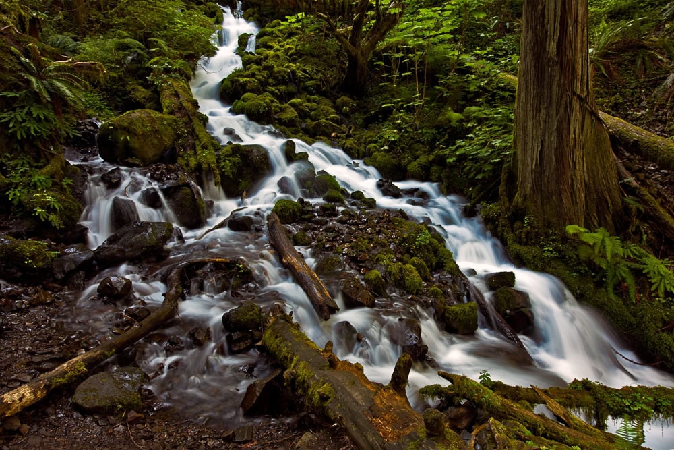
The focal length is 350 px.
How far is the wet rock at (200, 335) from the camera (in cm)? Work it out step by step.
Opposite edges: (189, 335), (211, 335)
True size ≈ 25.7 cm
Size in the image = 211 − 189 = 22 px
Distance = focal length × true size / size in the image = 350 × 25.7 / 22 = 408.9 cm
